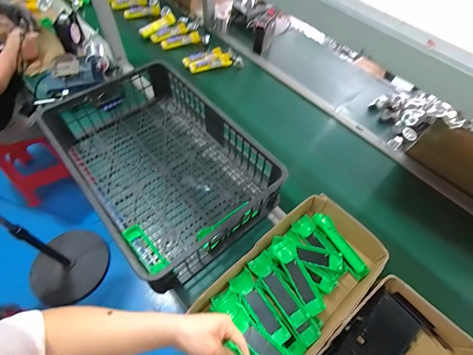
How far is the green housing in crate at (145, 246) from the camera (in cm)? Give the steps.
Edge pixels: (126, 228), (161, 270)
Real size ≈ 13.5 cm
Size in the image = √((161 - 126)² + (270 - 228)²) = 55 px
Focal length ≈ 280 px
Distance = focal length · real size / size in the image = 280 · 13.5 / 55 = 68.7 cm
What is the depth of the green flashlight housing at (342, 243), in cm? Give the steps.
Edge pixels: (316, 213), (364, 276)
Real size ≈ 19.5 cm
Size in the image = √((364 - 316)² + (276 - 213)²) = 79 px
Distance = focal length · real size / size in the image = 280 · 19.5 / 79 = 69.1 cm
